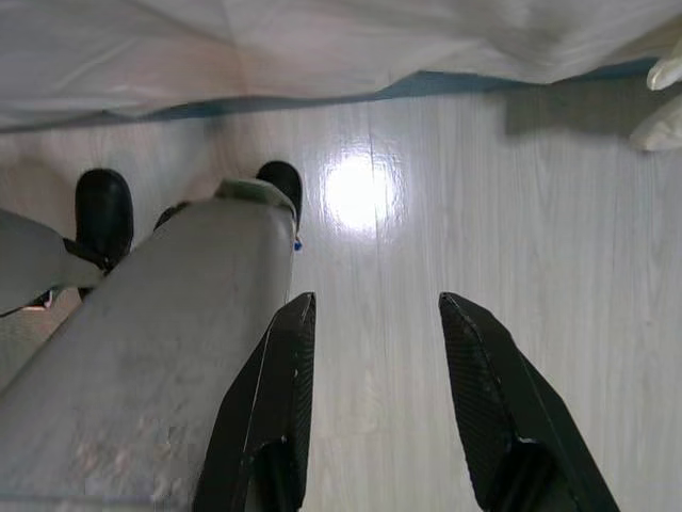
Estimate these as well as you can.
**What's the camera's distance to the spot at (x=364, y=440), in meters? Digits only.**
0.707

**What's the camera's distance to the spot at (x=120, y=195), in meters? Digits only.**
0.576

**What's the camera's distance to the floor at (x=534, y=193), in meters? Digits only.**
0.652

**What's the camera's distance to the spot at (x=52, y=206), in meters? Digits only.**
0.585

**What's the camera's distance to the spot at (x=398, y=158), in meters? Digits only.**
0.619

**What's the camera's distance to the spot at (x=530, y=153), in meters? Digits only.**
0.640

